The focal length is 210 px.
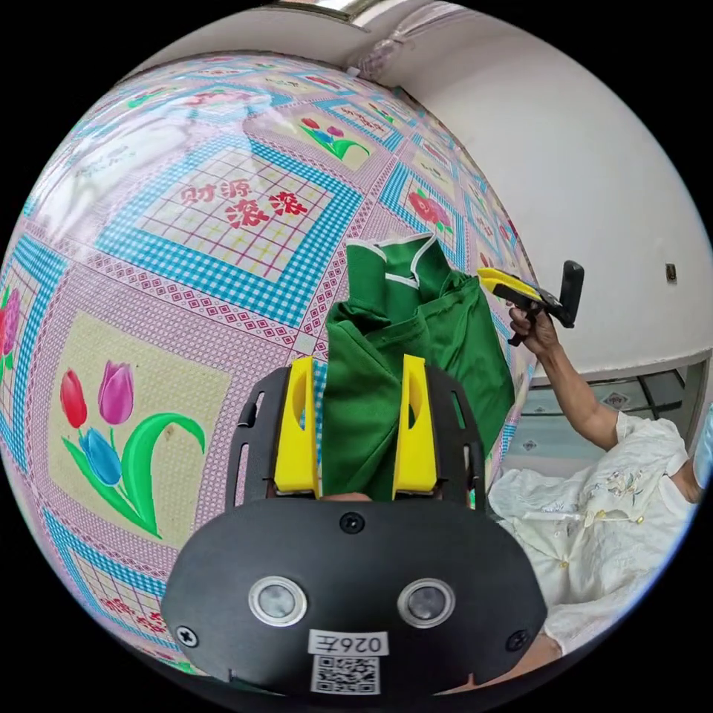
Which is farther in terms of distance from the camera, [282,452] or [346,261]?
[346,261]

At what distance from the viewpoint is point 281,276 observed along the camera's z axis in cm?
16.9

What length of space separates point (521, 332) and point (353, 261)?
318 mm

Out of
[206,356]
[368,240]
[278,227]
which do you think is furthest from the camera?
[368,240]

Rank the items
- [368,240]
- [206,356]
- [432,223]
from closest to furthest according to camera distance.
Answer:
1. [206,356]
2. [368,240]
3. [432,223]

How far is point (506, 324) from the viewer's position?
0.505 m

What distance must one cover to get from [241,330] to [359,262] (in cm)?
13.5

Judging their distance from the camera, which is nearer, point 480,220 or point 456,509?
point 456,509

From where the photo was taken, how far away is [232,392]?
136 mm

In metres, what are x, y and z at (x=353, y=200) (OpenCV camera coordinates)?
(-0.009, -0.218, 0.232)

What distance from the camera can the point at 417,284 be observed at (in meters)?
0.248

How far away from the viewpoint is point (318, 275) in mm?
190

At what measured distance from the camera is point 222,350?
0.443 feet

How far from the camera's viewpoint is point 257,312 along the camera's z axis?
154 mm

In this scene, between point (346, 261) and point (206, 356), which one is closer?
point (206, 356)

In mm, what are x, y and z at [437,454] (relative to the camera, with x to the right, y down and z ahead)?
(29, 35, 71)

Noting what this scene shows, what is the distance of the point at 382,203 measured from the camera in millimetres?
266

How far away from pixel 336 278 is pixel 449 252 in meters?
0.293

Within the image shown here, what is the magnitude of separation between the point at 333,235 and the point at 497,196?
4.416 feet

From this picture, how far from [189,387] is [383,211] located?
0.324 meters

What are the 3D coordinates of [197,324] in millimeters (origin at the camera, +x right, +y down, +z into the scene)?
(-121, -28, 126)

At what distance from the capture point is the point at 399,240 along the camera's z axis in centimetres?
25.9

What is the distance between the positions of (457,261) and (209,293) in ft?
1.410
